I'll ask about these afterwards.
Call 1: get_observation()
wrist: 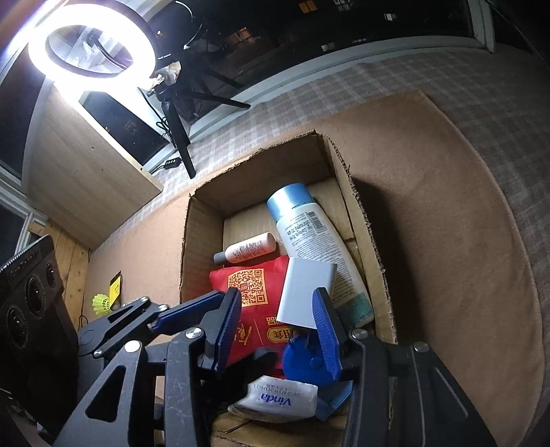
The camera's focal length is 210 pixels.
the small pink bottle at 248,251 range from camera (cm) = 21
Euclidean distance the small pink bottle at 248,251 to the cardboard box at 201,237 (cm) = 6
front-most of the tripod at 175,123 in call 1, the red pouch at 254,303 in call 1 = red pouch
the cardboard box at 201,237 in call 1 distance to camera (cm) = 22
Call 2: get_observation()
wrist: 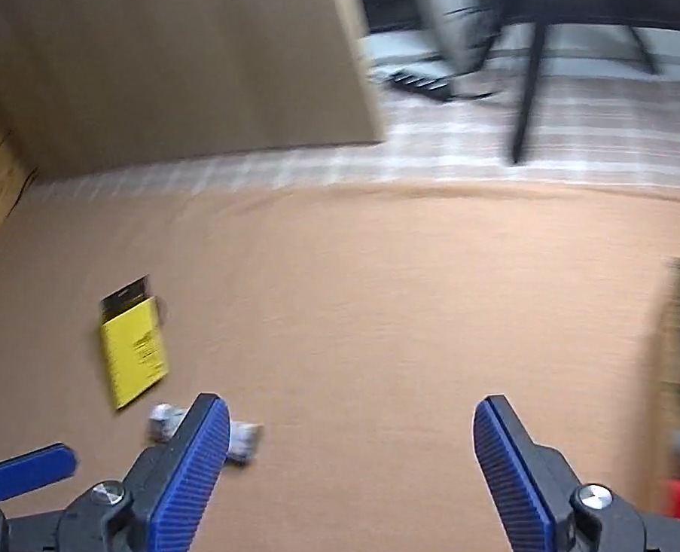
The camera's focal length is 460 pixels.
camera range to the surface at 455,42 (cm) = 36
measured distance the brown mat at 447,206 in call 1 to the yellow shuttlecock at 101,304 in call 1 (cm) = 61
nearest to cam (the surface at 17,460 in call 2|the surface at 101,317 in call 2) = surface at 17,460 in call 2
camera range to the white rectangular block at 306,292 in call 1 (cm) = 13
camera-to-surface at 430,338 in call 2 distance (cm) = 26
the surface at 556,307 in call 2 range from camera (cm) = 24
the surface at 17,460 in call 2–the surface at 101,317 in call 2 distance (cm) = 21
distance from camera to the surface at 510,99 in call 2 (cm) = 35
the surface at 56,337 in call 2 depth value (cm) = 38
